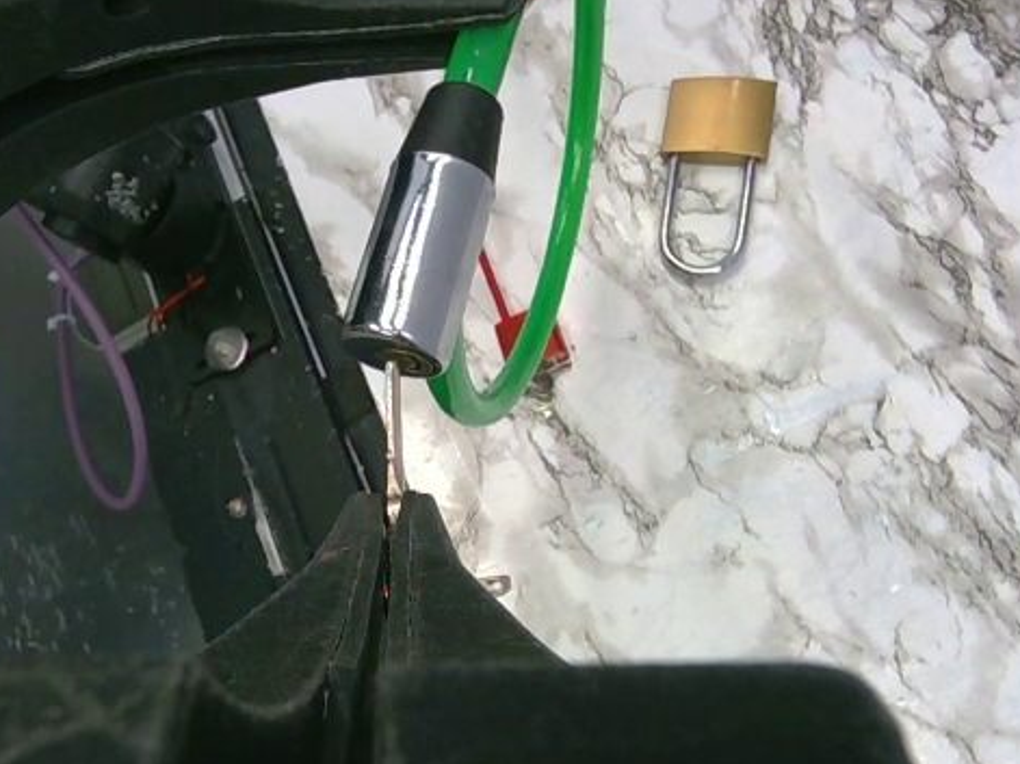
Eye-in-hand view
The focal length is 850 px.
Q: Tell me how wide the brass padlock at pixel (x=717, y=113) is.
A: Something like 4.6 centimetres.
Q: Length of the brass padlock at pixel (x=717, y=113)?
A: 10.9 centimetres.
